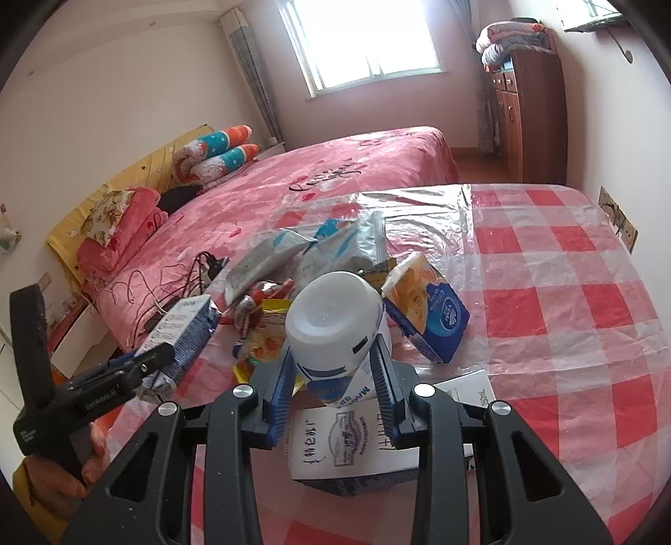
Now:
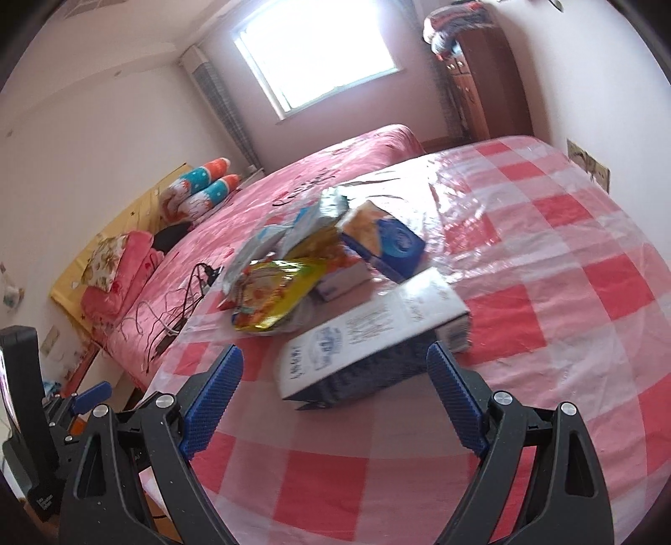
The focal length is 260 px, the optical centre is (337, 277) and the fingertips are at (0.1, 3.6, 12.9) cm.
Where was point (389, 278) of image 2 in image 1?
[424, 355]
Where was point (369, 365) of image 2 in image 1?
[394, 474]
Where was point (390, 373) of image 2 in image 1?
[410, 476]
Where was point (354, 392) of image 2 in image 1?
[371, 489]
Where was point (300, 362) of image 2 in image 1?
[317, 447]
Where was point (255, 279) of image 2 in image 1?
[268, 325]
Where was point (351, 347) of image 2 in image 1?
[378, 452]
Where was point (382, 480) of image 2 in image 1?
out of view
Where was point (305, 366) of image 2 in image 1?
[323, 454]
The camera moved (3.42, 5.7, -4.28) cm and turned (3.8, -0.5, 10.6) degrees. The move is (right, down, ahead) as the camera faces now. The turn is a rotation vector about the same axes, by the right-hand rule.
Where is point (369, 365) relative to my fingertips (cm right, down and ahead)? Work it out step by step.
In image 1: (394, 474)
Lens distortion: too large to triangulate
Depth by eye ~ 14.5 cm
Right of the camera ~ 1.9 cm
Down from the camera ~ 5.2 cm
From the fingertips = (right, down, depth) - fingertips = (1.9, 5.2, 14.5) - (0.1, 3.6, 12.9) = (1.8, 1.6, 1.6) cm
Between the fingers? no
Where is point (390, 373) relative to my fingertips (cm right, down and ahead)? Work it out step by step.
In image 1: (410, 476)
Lens distortion: too large to triangulate
Depth by eye ~ 15.0 cm
Right of the camera ~ 3.3 cm
Down from the camera ~ 5.9 cm
From the fingertips = (right, down, depth) - fingertips = (3.3, 5.9, 15.0) - (0.1, 3.6, 12.9) = (3.2, 2.3, 2.1) cm
Between the fingers? no
